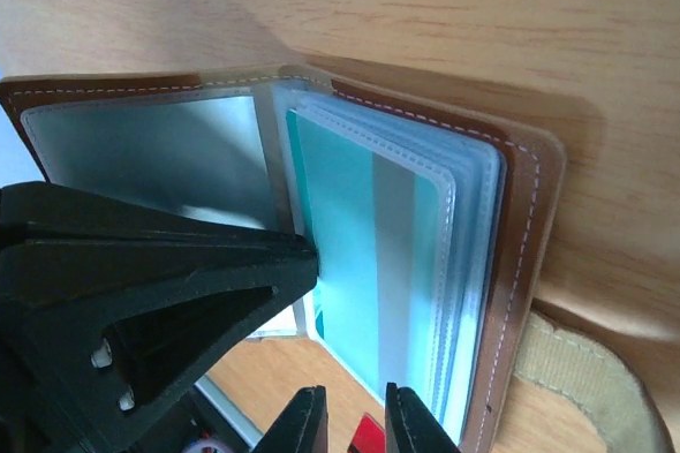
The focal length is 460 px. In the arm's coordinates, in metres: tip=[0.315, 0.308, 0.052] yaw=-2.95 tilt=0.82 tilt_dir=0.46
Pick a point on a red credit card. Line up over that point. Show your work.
Red credit card: at (368, 448)
Spot straight below the gripper: (433, 344)
Gap right in the picture ≈ -0.035 m
Gap up in the picture ≈ -0.113 m
Picture right, in the arm's axes = (cos(yaw), sin(yaw)) = (cos(-2.95), sin(-2.95)) = (-0.982, -0.190)
Picture up, in the arm's axes = (-sin(yaw), cos(yaw)) = (0.190, -0.982)
Move = gap right * picture right + gap up * picture up = -0.035 * (-0.982, -0.190) + (-0.113) * (0.190, -0.982) = (0.013, 0.118) m
Goal = tip + move = (0.315, 0.308) + (0.013, 0.118) = (0.328, 0.426) m
Length of the move = sqrt(0.013^2 + 0.118^2) = 0.119 m
Lined up already (within 0.02 m)? 0.119 >= 0.02, so no
